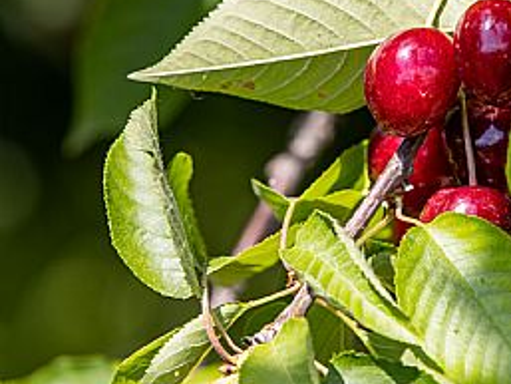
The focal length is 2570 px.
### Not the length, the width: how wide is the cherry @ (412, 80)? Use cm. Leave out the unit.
2.4

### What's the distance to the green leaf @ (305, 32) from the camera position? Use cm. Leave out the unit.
57.9

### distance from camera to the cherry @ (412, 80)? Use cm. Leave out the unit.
54.4

